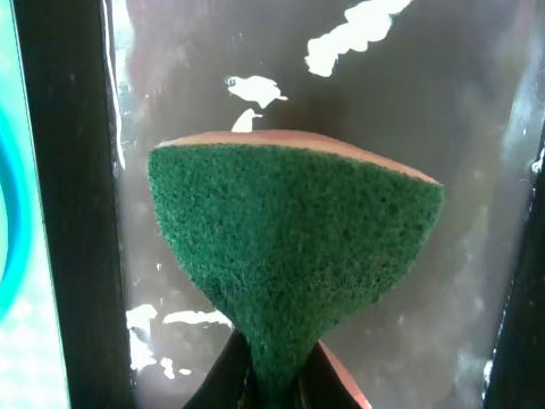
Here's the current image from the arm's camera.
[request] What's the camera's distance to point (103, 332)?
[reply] 16.2 cm.
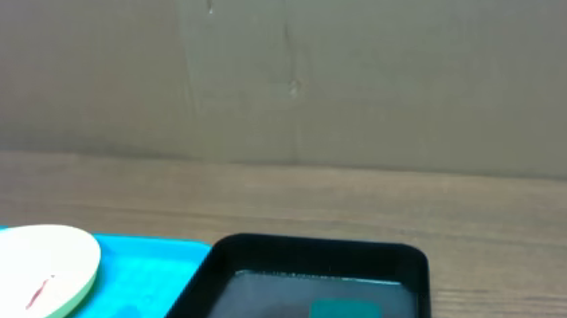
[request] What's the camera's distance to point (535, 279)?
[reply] 36.9 cm.
